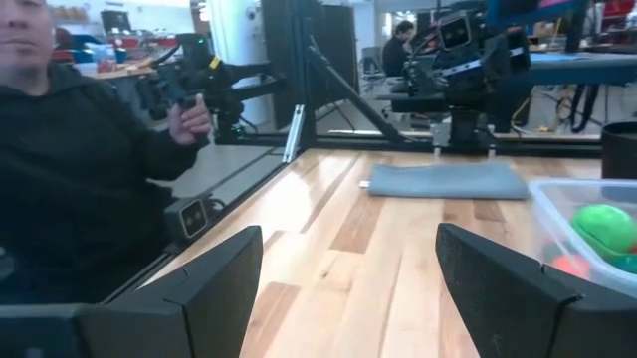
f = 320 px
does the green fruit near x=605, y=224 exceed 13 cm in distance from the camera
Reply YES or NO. YES
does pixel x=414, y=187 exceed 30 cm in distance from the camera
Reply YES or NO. YES
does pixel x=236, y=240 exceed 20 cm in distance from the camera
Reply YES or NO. NO
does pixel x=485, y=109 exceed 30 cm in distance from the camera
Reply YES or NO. YES
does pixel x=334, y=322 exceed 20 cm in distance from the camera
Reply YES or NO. YES
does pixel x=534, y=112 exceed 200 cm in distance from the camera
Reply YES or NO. YES
